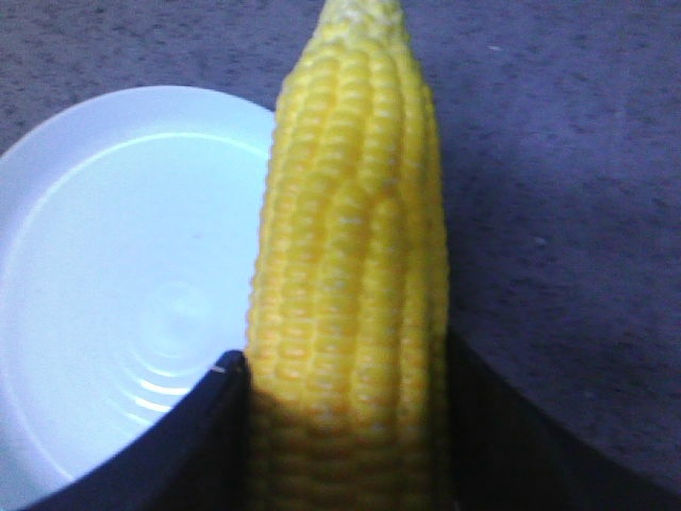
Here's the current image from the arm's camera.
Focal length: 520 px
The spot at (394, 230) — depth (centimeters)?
10.1 cm
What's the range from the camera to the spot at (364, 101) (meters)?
0.109 m
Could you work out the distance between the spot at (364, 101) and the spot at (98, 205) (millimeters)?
163 mm
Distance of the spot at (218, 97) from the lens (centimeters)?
21.2 cm
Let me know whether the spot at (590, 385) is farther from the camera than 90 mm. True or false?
True
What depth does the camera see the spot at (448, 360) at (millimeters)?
106 mm
